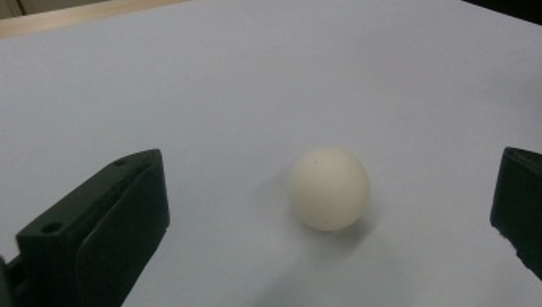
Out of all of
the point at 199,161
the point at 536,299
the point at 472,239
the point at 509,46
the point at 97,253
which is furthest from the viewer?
the point at 509,46

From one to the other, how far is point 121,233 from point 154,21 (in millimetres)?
322

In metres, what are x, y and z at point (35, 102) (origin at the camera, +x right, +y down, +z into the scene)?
(-0.158, -0.035, 0.241)

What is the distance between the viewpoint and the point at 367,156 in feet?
0.704

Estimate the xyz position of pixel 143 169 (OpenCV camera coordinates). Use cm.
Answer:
(-2.7, 0.3, 7.7)

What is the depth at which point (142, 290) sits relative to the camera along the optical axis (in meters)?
0.151

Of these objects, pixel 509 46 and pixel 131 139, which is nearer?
pixel 131 139

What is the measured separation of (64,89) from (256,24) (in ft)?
0.606

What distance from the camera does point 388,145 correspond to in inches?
8.77

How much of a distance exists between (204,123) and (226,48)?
4.24 inches

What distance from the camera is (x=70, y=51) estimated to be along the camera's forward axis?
292 mm

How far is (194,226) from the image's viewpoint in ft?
0.572

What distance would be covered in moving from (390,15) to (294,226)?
317mm

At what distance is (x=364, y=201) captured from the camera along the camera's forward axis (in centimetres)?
15.7

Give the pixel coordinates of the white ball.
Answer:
(329, 188)

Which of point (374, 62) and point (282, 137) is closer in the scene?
point (282, 137)

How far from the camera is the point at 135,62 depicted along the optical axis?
28.5 cm

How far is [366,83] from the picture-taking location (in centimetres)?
27.8
